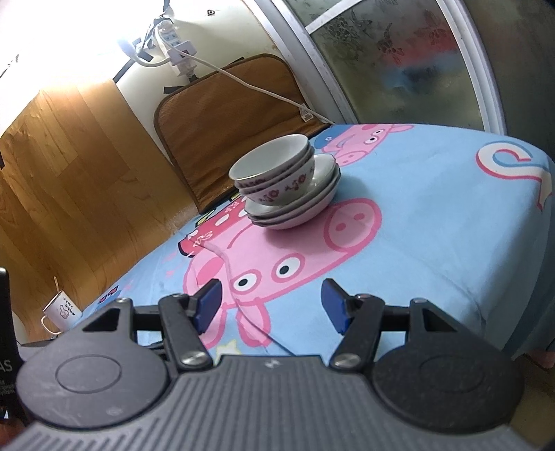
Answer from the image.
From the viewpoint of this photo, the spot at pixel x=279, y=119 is 24.5 inches away.
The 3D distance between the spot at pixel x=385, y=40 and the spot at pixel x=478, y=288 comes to 18.5 inches.
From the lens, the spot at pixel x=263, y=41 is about 22.5 inches away.
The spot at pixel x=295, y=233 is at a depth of 10.4 inches.
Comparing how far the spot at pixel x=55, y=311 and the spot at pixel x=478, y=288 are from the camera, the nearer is the spot at pixel x=478, y=288.
